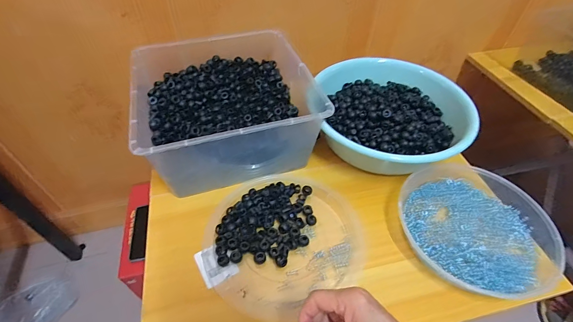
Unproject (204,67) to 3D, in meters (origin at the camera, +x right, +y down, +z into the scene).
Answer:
(-0.168, -0.191, 0.622)

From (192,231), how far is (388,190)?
33.6 centimetres

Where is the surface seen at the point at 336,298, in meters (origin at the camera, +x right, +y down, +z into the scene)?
(0.047, 0.130, 0.287)

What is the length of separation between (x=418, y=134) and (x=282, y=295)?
0.360 m

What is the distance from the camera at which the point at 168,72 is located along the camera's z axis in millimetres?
623

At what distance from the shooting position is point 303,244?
1.516ft

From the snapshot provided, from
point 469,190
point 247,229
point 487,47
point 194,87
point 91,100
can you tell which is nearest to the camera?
point 247,229

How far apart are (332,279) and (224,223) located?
182 mm

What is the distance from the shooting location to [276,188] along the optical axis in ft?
1.672

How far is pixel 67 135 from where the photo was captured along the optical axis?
0.726 metres

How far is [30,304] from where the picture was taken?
2.800 ft

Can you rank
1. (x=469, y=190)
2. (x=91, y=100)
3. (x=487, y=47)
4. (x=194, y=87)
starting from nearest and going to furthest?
1. (x=469, y=190)
2. (x=194, y=87)
3. (x=91, y=100)
4. (x=487, y=47)

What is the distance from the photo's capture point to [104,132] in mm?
748

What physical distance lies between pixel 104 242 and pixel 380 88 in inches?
37.41

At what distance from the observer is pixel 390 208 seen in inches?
20.24

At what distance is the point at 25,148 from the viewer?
2.367 ft

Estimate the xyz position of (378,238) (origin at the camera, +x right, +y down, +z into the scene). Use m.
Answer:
(0.147, 0.125, 0.488)

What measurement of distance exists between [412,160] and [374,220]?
0.381 ft

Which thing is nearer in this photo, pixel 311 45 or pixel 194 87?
pixel 194 87

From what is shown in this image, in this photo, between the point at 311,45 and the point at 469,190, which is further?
the point at 311,45

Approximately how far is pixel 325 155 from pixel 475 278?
0.304 m

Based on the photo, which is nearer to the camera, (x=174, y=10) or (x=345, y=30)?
(x=174, y=10)

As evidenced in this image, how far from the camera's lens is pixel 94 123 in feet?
2.385
